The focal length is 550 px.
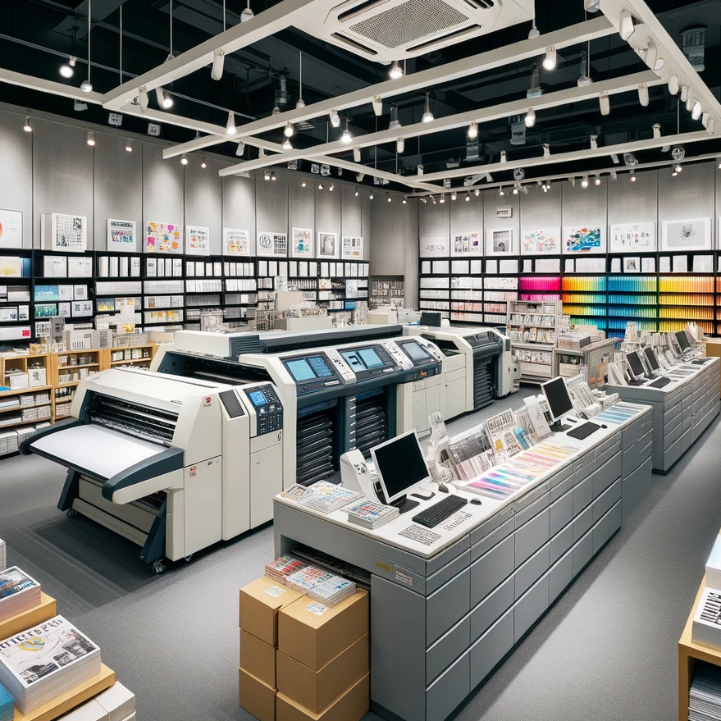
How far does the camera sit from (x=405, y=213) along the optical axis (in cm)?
1488

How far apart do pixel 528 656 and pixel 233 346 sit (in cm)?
334

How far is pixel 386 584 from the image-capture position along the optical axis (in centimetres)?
240

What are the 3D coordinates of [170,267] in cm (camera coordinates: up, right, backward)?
(173, -355, -1033)

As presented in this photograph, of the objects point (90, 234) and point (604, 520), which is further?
point (90, 234)

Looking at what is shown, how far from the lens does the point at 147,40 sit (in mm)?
6672

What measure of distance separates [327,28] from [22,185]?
6.97 meters

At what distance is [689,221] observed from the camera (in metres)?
11.3

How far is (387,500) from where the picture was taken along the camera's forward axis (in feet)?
8.93

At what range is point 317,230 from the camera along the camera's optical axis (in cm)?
1326

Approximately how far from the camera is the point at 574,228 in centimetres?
1277

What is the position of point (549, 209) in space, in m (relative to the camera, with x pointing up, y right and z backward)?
(3.63, 4.56, -13.08)

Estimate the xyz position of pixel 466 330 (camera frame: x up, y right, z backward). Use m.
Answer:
(0.45, 1.61, -8.31)

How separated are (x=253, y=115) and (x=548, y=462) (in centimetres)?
810

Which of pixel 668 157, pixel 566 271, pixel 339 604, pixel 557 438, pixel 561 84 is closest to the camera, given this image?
pixel 339 604

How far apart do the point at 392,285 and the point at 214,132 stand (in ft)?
27.8

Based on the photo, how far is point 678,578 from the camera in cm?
369

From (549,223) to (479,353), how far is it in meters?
6.56

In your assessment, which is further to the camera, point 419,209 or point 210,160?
point 419,209

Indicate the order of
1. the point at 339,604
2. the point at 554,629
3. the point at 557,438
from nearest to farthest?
the point at 339,604
the point at 554,629
the point at 557,438

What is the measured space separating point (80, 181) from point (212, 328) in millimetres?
4107

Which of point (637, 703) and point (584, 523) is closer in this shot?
point (637, 703)

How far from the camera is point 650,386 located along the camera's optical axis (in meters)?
5.63
